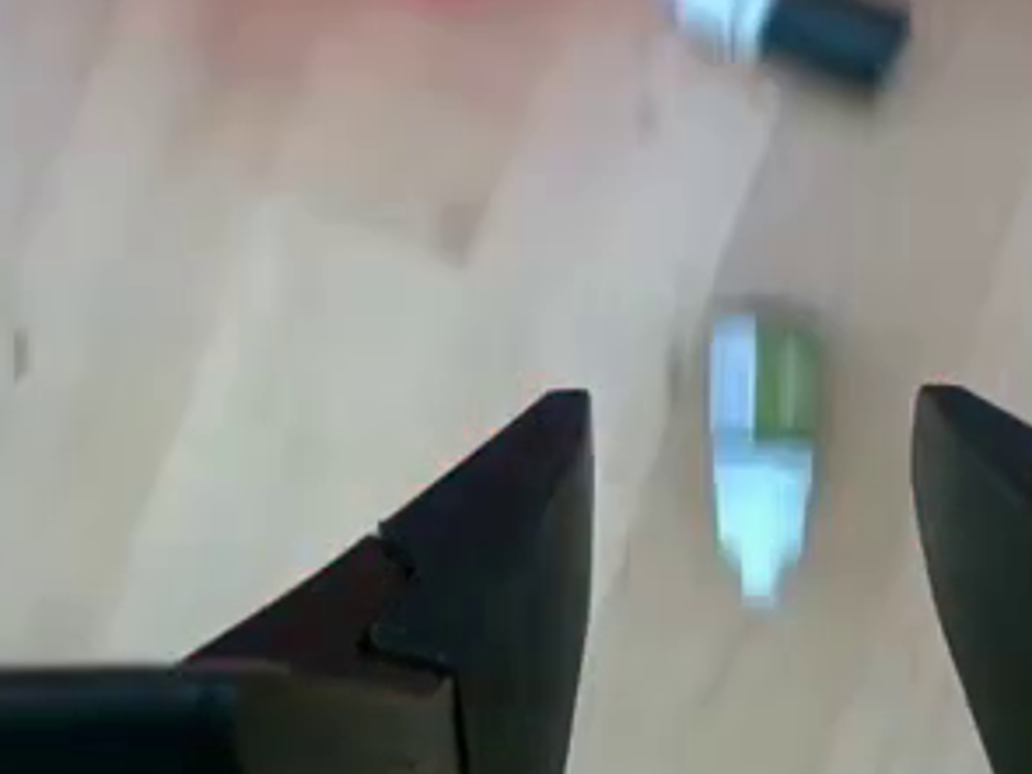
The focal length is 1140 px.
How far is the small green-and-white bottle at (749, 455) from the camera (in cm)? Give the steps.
Actual size ≈ 1.9 cm
Opposite edges: (711, 455), (820, 455)
Size in the image = 820 - 711 = 109 px
Distance = focal length × actual size / size in the image = 1140 × 1.9 / 109 = 19.9 cm
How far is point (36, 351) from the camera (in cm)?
23.7
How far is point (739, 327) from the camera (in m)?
0.20
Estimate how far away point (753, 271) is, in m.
0.21
